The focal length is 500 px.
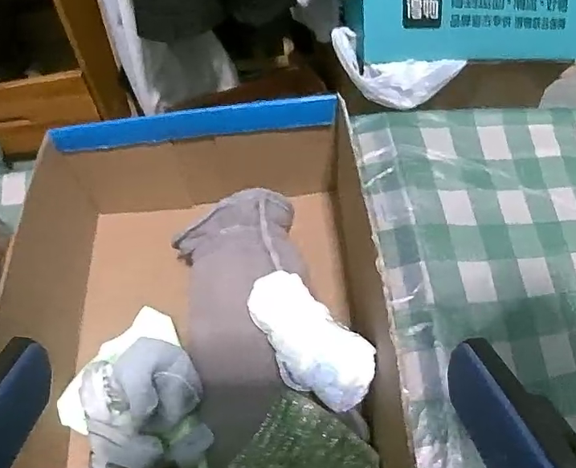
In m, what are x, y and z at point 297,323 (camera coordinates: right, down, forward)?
(0.006, 0.053, 0.288)

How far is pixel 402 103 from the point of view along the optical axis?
604mm

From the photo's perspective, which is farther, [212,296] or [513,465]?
[212,296]

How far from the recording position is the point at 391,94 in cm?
59.6

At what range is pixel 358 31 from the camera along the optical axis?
0.579 meters

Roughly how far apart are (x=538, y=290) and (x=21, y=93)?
2.857 ft

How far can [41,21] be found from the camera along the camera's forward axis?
3.367 ft

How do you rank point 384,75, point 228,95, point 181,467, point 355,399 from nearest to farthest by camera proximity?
1. point 355,399
2. point 181,467
3. point 384,75
4. point 228,95

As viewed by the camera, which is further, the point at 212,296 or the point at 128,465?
the point at 212,296

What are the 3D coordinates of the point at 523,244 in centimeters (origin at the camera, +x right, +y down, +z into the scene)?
(20.6, 1.2, 39.6)

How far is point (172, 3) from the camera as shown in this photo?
1.821 feet

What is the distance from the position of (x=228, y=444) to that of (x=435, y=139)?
0.319 meters

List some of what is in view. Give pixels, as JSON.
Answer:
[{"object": "cardboard box", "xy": [355, 213]}]

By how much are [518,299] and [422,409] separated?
125mm

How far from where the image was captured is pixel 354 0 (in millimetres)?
567

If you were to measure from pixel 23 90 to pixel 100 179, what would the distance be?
557 mm

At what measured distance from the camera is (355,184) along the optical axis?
313 mm

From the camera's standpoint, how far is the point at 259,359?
0.305 m
